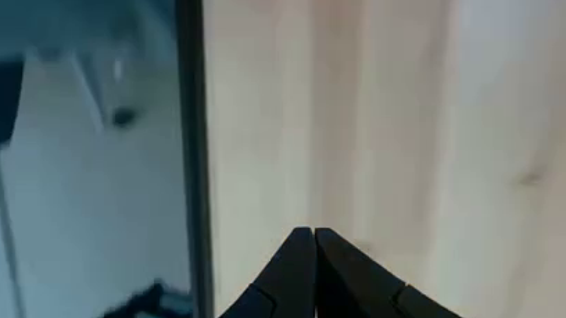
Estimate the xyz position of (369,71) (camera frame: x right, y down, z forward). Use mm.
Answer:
(44, -45, 234)

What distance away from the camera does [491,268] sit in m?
0.23

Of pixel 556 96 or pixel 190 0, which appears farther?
pixel 190 0

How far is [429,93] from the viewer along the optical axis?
0.733 feet

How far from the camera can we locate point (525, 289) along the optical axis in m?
0.22

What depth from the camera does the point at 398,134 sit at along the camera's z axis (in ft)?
0.77

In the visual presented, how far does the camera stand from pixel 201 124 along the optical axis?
0.948ft

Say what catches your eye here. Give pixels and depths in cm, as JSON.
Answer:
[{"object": "black rail", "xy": [190, 136], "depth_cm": 29.6}]

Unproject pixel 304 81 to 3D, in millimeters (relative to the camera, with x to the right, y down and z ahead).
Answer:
(12, -43, 252)

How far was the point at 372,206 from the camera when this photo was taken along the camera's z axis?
0.815ft

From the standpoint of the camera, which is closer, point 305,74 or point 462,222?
point 462,222

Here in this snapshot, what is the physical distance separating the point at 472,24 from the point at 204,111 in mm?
160

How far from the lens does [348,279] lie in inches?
3.05

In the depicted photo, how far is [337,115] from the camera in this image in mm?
247

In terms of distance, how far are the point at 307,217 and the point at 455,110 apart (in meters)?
0.10

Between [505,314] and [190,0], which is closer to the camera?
[505,314]

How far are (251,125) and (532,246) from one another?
162 millimetres

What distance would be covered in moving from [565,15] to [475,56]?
0.04 metres
